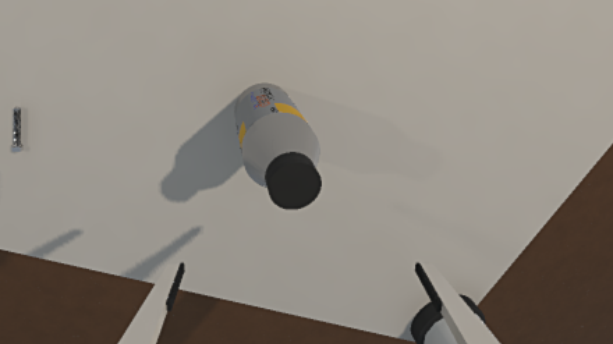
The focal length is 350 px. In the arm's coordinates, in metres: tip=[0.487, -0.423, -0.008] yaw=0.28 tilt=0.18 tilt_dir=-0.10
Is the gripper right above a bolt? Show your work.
Bolt: at (17, 131)
Where the gripper would land: (275, 190)
Offset right in the image ≈ -0.187 m
Offset up in the image ≈ 0.013 m
Image right, in the arm's axes = (cos(yaw), sin(yaw)) = (cos(0.28), sin(0.28)) = (0.961, 0.276)
Image up, in the arm's axes = (-sin(yaw), cos(yaw)) = (-0.276, 0.961)
Move = offset right * image right + offset up * image up = -0.187 * (0.961, 0.276) + 0.013 * (-0.276, 0.961) = (-0.183, -0.039) m
Target = tip + move = (0.487, -0.423) + (-0.183, -0.039) = (0.304, -0.462) m
Distance to move = sqrt((-0.183)^2 + (-0.039)^2) = 0.187 m
Lined up (within 0.02 m)? 0.187 >= 0.02, so no
